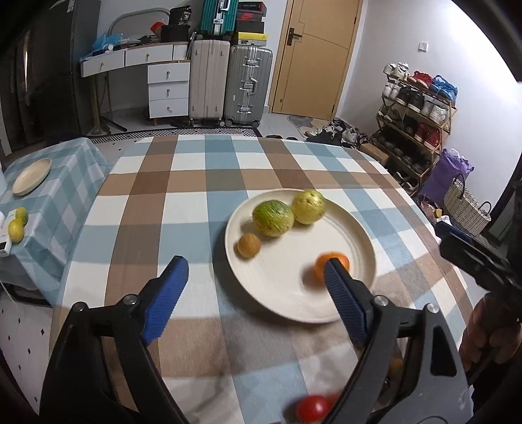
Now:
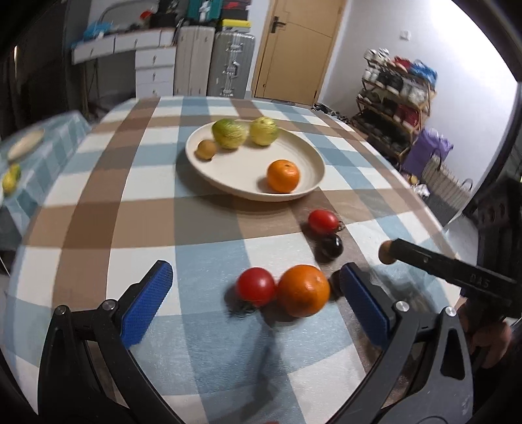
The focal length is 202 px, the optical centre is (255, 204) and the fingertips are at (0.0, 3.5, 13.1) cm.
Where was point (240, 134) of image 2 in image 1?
[286, 225]
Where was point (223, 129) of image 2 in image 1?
[268, 220]
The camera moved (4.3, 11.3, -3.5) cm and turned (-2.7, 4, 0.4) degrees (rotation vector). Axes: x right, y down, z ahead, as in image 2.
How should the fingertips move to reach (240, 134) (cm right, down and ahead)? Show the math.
Same point in image 1: (286, 225)
Lens distortion: small
With the camera's turn undone = (286, 225) rotated by (2.7, -4, -0.4) degrees = (272, 215)
Parallax in y = 215 - 134 = 81 px
Pixels from centre = 215 - 204 = 11 px
Depth = (focal length * move down - pixels from centre * move ahead) / parallax = (202 * 11.3 - 11 * (-3.5)) / 81 = (2282.6 - (-38.5)) / 81 = 2321.1 / 81 = 28.7 cm
Right of the camera ~ -2.3 cm
Down from the camera ~ -10.4 cm
Offset = (right, down, depth) - fingertips = (-2.3, -10.4, 28.7) - (0.0, 3.5, 13.1) = (-2.3, -13.9, 15.6) cm
Between the fingers? no
